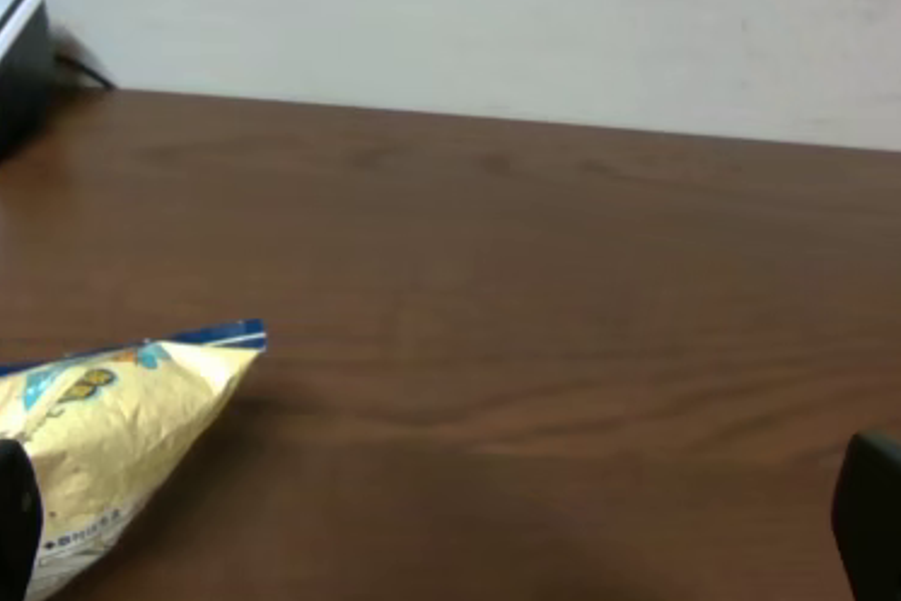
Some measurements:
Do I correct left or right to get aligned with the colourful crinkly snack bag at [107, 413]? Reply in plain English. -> For the colourful crinkly snack bag at [107, 413], it's left.
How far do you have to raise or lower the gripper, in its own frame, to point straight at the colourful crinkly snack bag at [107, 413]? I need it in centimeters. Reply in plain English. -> In the gripper's frame, the vertical correction needed to align with the colourful crinkly snack bag at [107, 413] is 6.8 cm down.
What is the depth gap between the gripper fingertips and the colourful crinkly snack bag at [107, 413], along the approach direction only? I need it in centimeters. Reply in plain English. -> Roughly 10.7 cm ahead of the tips.
